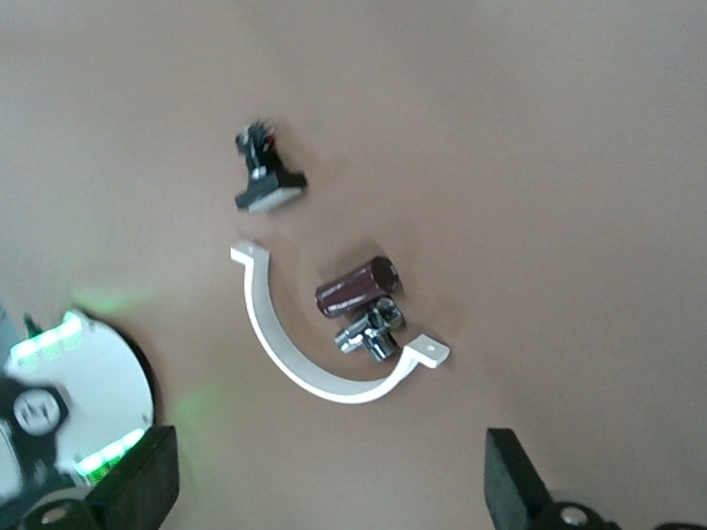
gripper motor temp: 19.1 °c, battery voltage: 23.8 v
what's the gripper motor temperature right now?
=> 19.1 °c
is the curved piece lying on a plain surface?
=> yes, it is
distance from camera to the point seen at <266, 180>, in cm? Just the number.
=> 39.3
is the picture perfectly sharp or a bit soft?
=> a bit soft and grainy
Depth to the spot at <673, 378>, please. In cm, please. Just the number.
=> 30.8
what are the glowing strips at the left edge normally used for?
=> giving off light
